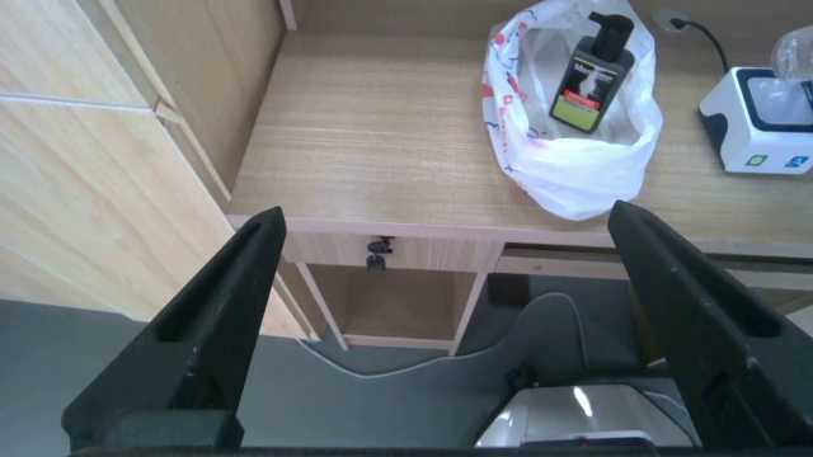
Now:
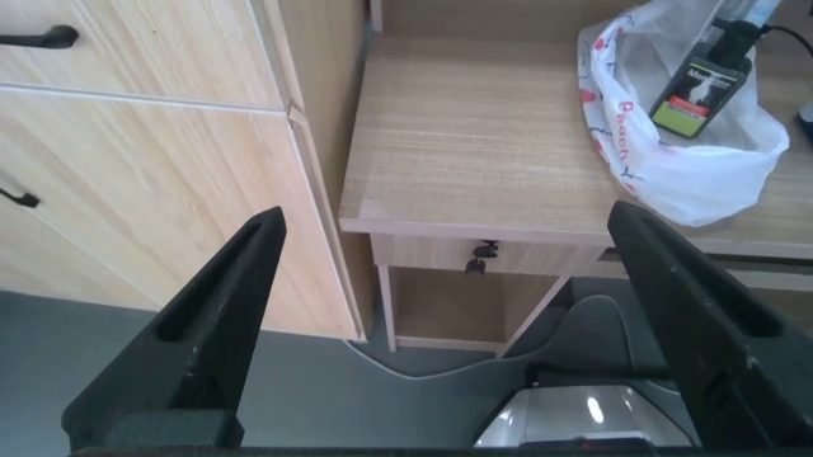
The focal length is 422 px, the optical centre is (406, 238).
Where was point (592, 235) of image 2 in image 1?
[481, 230]
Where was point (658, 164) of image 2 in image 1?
[532, 157]
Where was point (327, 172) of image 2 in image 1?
[224, 168]
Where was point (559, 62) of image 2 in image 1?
[469, 58]
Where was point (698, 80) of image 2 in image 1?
[584, 74]
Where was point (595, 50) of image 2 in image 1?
[495, 45]
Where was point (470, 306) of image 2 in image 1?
[420, 304]
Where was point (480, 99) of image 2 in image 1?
[385, 96]
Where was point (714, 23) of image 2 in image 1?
[591, 17]
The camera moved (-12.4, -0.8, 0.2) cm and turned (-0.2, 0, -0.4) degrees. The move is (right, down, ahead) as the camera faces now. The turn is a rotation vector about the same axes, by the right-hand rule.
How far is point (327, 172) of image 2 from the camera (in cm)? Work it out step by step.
In image 1: (224, 168)
Lens distortion: small
Without the rotation = (224, 168) rotated by (0.2, 0, 0.4) degrees = (224, 165)
Disparity in x = 224 - 327 = -103 px
Pixels from centre = 224 - 406 = -182 px
Depth = (focal length * move right - pixels from centre * move ahead) / disparity = (422 * (-12.4) - (-182) * 0.2) / (-103) = (-5232.8 - (-36.4)) / (-103) = -5196.4 / (-103) = 50.5 cm
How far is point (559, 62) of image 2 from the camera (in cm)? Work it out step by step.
In image 1: (469, 58)
Lens distortion: small
Without the rotation = (469, 58) rotated by (0.2, 0, 0.4) degrees = (470, 57)
Disparity in x = 470 - 559 = -89 px
Pixels from centre = 470 - 406 = 64 px
Depth = (focal length * move right - pixels from centre * move ahead) / disparity = (422 * (-12.4) - 64 * 0.2) / (-89) = (-5232.8 - 12.8) / (-89) = -5245.6 / (-89) = 58.9 cm
